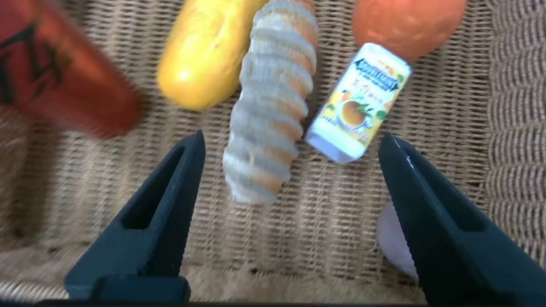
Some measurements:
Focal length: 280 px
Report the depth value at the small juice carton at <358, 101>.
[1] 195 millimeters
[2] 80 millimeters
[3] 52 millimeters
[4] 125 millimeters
1
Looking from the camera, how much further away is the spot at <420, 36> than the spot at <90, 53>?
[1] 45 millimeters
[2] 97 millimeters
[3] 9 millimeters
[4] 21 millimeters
1
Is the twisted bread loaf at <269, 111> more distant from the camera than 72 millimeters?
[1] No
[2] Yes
2
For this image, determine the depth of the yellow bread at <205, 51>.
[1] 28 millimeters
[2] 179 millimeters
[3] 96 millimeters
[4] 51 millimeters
2
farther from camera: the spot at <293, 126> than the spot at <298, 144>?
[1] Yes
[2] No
2
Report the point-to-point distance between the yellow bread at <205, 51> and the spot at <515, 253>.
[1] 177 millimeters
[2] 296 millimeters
1
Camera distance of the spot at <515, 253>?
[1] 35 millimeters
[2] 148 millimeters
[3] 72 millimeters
3
